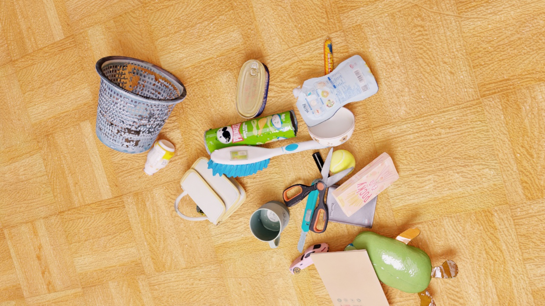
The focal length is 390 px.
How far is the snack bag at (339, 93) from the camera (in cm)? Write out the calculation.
Edge pixels: (298, 110), (370, 72)
True size across the view: about 19.4 cm
Size in pixels = sqrt((370 - 298)^2 + (110 - 72)^2) = 81 px
Depth = focal length * true size / size in pixels = 390 * 19.4 / 81 = 93.4 cm
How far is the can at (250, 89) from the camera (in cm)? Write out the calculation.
Edge pixels: (256, 59), (248, 118)
True size across the view: about 15.3 cm
Size in pixels = sqrt((256 - 248)^2 + (118 - 59)^2) = 60 px
Depth = focal length * true size / size in pixels = 390 * 15.3 / 60 = 99.5 cm
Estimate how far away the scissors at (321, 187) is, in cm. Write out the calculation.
Edge pixels: (282, 198), (333, 149)
True size across the view: about 17.4 cm
Size in pixels = sqrt((333 - 282)^2 + (198 - 149)^2) = 71 px
Depth = focal length * true size / size in pixels = 390 * 17.4 / 71 = 95.6 cm
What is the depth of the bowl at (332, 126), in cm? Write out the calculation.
Edge pixels: (312, 139), (353, 115)
True size across the view: about 11.5 cm
Size in pixels = sqrt((353 - 312)^2 + (139 - 115)^2) = 48 px
Depth = focal length * true size / size in pixels = 390 * 11.5 / 48 = 93.4 cm
